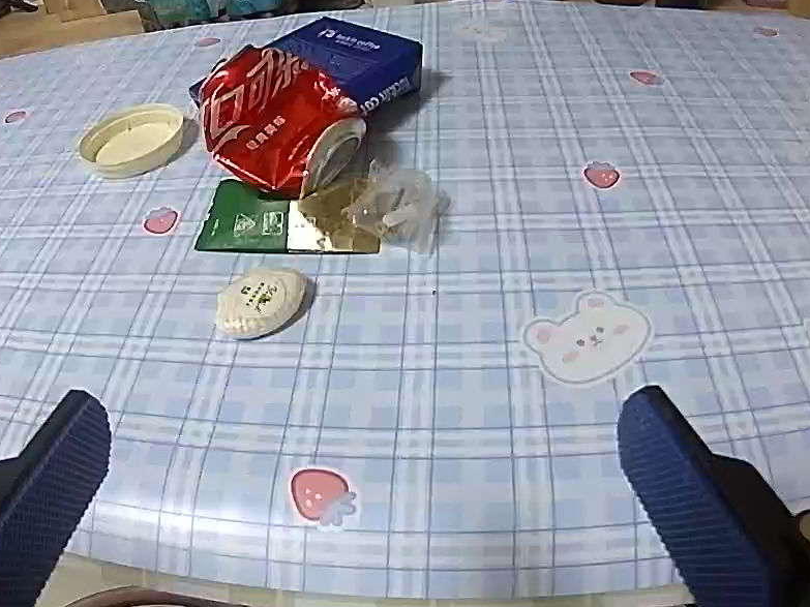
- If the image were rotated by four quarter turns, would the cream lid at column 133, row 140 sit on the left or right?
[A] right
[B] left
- [B] left
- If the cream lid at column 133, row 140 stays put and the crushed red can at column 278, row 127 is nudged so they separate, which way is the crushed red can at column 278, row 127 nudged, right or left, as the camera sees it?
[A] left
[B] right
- [B] right
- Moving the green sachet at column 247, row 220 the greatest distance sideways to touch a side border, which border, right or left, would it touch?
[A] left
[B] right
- [B] right
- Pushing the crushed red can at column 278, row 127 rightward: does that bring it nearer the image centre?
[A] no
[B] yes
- [B] yes
